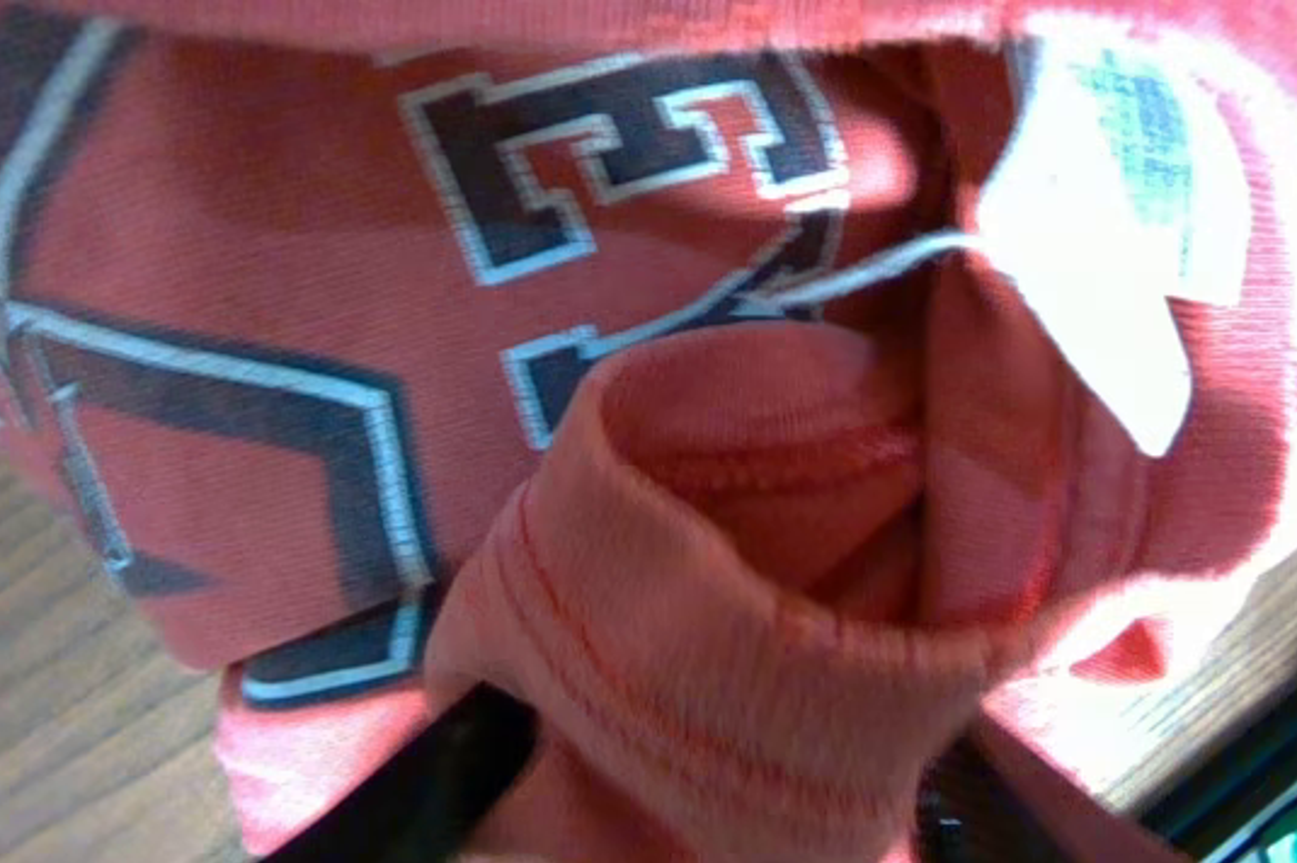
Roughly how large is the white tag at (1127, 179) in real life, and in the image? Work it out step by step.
Real span ≈ 2.9 cm
Edge pixels: (1076, 369), (1158, 67)
Span in pixels = √((1158 - 1076)² + (369 - 67)²) = 313 px
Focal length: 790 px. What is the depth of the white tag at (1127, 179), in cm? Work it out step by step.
Distance from the camera = focal length · real span / span in pixels = 790 · 2.9 / 313 = 7.3 cm
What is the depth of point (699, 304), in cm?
8.5
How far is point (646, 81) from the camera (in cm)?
8.2
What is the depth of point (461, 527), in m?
0.08
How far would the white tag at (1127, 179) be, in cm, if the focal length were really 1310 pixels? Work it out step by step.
Distance from the camera = focal length · real span / span in pixels = 1310 · 2.9 / 313 = 12.1 cm
